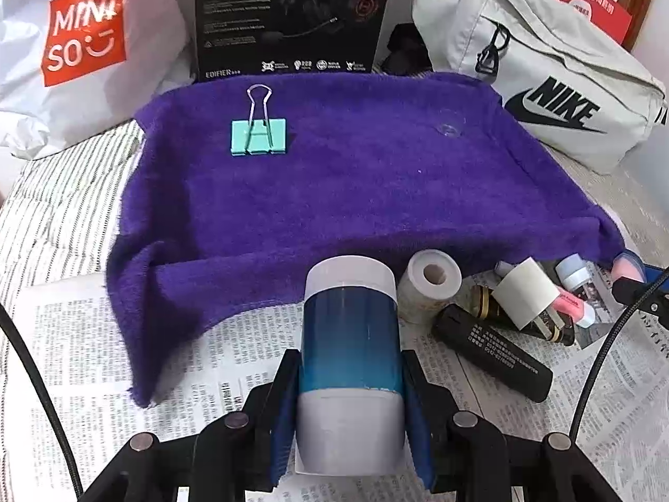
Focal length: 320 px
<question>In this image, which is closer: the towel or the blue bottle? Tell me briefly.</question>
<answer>The blue bottle is in front.</answer>
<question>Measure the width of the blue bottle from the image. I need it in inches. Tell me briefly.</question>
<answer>Something like 1.3 in.</answer>
